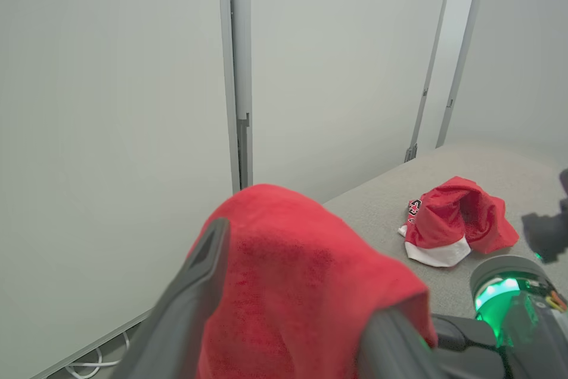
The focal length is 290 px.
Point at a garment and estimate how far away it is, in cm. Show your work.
Location: (455, 224)
Endpoints: (440, 185), (466, 255)
Size in the image = sqrt((466 - 440)^2 + (255 - 185)^2) = 75 px
Real size ≈ 10.7 cm
Distance = focal length * real size / size in the image = 290 * 10.7 / 75 = 41.4 cm
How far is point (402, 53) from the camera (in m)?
1.151
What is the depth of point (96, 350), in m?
0.690
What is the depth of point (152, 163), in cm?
60.0
